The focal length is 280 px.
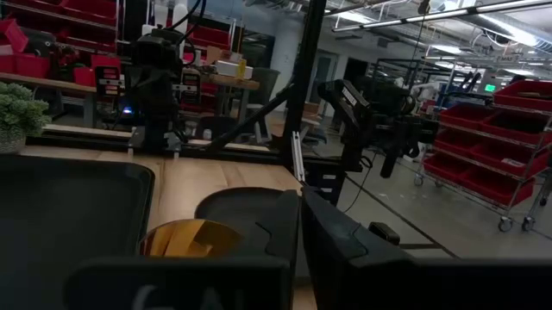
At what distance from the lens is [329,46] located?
16.419ft

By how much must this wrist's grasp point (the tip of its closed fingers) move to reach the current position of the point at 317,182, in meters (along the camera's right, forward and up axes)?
(0.114, 0.766, -0.060)

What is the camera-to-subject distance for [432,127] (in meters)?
0.737

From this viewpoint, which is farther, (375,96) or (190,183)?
(375,96)

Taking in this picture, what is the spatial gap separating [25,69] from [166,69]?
2101 millimetres

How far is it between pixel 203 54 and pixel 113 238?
2691 millimetres

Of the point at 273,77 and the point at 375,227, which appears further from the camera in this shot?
the point at 273,77

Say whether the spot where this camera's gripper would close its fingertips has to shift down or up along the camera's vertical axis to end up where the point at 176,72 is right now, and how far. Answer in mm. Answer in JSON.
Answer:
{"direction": "up", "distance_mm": 191}

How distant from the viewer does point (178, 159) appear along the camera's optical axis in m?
0.731

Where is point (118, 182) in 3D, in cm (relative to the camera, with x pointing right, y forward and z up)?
(-30.3, 52.7, -4.8)

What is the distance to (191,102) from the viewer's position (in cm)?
56.2

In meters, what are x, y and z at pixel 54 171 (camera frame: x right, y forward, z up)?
(-0.414, 0.512, -0.026)

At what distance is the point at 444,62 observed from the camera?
195.25 inches

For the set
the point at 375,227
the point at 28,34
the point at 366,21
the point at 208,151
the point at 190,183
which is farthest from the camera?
the point at 366,21

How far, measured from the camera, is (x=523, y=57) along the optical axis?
4.621 m

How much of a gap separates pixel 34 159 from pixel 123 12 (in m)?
3.709

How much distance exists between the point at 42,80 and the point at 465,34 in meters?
6.044

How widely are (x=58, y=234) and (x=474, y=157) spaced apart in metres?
3.191

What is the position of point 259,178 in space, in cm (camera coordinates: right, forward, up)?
(-4.9, 72.3, -5.4)

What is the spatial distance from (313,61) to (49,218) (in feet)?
2.182

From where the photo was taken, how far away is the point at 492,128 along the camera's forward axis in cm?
252.3

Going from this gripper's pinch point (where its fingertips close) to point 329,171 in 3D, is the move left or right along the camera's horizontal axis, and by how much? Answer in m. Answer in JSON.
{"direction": "right", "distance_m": 0.155}

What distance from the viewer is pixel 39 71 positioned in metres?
1.940

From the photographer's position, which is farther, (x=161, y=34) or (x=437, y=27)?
(x=437, y=27)

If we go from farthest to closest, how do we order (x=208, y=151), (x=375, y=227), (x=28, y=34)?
1. (x=28, y=34)
2. (x=208, y=151)
3. (x=375, y=227)

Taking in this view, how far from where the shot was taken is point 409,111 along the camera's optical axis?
0.771 meters

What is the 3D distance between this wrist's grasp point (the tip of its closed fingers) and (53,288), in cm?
33.3
